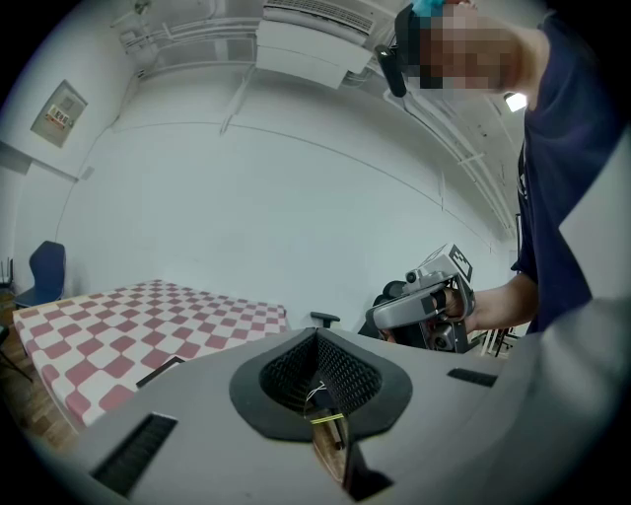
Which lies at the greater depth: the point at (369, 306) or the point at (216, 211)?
The point at (369, 306) is further.
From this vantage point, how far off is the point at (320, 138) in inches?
It's 44.9in away.
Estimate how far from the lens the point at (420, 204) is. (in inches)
56.2in, roughly.
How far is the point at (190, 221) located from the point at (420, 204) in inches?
I get 85.8in.
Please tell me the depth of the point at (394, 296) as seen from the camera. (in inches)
Approximately 41.3in.
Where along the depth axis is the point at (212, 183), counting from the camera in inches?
That's 36.3in.
